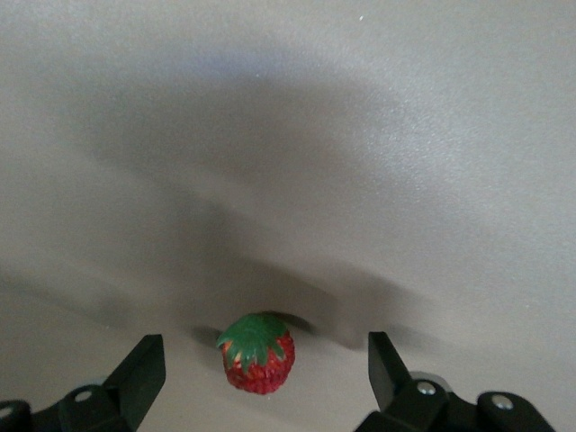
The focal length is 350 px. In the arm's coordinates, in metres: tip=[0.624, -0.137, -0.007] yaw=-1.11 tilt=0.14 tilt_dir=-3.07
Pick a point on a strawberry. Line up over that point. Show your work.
Strawberry: at (258, 355)
Going straight down, the gripper lands at: (267, 344)
Offset right in the picture ≈ -0.001 m
Offset up in the picture ≈ 0.008 m (as if seen from straight overhead; perspective puts the point's pixel below the landing spot)
Picture right, in the arm's axes = (cos(yaw), sin(yaw)) = (cos(-1.11), sin(-1.11)) = (0.445, -0.896)
Picture up, in the arm's axes = (-sin(yaw), cos(yaw)) = (0.896, 0.445)
Move = offset right × picture right + offset up × picture up = -0.001 × (0.445, -0.896) + 0.008 × (0.896, 0.445) = (0.007, 0.004) m
New position = tip + move = (0.624, -0.137) + (0.007, 0.004) = (0.631, -0.133) m
Length of the move = √(0.007² + 0.004²) = 0.008 m
Lined up already (within 0.02 m)? 0.008 < 0.02, so yes
